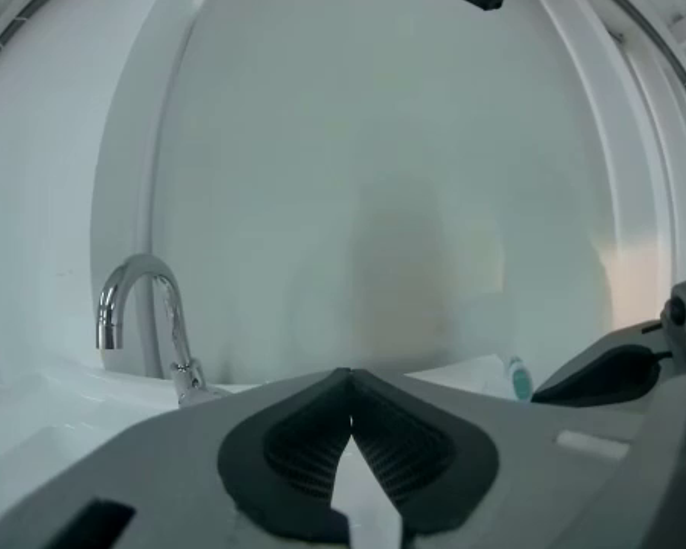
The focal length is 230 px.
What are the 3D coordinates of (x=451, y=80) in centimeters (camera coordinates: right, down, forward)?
(29.2, -52.2, 46.2)

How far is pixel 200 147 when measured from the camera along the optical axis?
44.9cm

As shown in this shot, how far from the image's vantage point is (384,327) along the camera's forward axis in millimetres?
489

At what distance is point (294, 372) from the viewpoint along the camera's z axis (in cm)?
48.5

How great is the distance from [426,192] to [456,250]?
14.9 centimetres

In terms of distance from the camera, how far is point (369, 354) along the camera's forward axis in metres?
0.491

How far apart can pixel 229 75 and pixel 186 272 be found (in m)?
0.507

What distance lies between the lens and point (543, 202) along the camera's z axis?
0.496 meters

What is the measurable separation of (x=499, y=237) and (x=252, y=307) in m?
0.599

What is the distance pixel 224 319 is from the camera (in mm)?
475

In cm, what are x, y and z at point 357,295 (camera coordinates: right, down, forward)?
(3.0, 4.4, 48.3)

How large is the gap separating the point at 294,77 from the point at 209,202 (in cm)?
36.8

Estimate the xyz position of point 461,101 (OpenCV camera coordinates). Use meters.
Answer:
(0.308, -0.451, 0.467)

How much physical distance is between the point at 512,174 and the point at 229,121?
0.726 meters

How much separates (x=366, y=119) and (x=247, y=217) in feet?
1.141

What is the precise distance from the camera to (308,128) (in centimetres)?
45.7

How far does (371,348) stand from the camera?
0.491 m

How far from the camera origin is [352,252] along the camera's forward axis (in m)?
0.477
